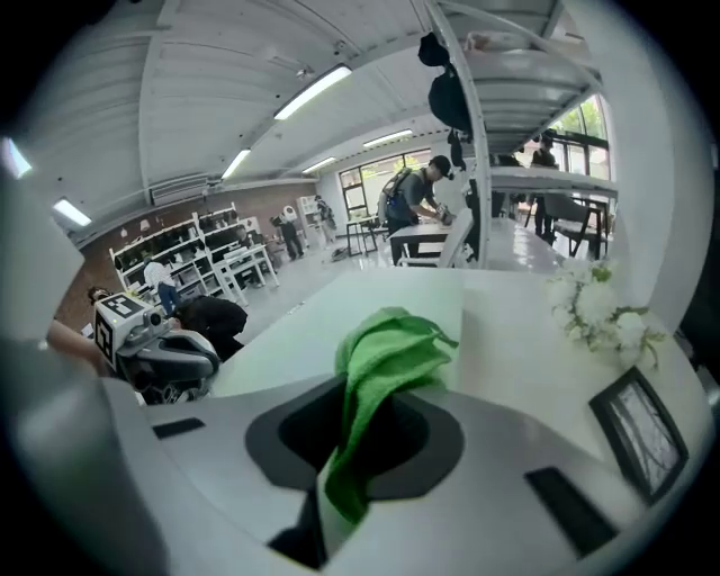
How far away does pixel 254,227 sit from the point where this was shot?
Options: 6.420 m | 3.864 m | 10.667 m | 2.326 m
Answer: 3.864 m
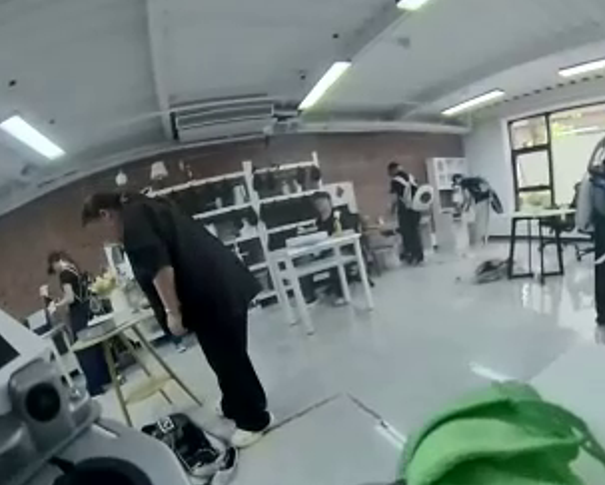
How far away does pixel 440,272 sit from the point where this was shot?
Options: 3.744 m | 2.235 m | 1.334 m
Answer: 3.744 m
